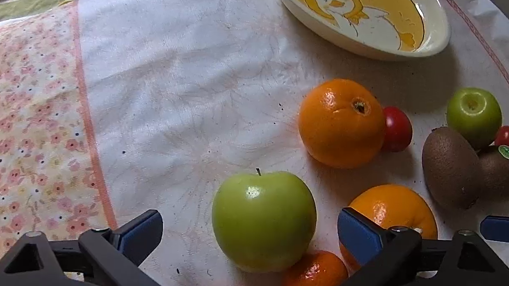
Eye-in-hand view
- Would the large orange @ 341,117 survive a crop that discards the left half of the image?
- Yes.
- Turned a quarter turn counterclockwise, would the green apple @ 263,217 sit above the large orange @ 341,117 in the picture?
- No.
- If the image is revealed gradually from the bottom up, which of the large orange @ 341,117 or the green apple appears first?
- The green apple.
